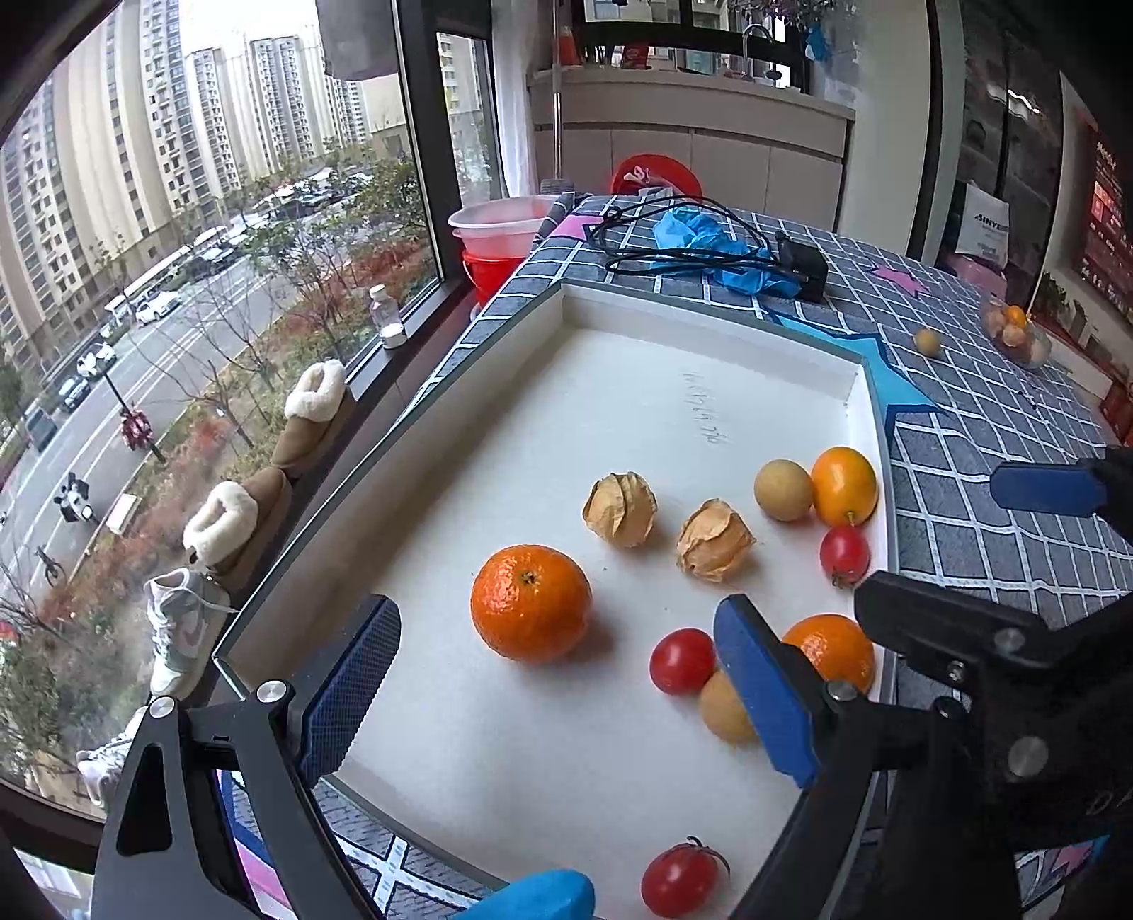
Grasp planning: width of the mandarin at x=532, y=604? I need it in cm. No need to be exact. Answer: Probably around 4 centimetres.
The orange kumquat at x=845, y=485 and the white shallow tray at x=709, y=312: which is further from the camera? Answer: The white shallow tray.
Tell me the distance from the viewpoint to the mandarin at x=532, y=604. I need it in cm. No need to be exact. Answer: Depth: 12 centimetres.
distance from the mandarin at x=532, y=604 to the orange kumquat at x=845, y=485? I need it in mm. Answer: Approximately 134 millimetres.
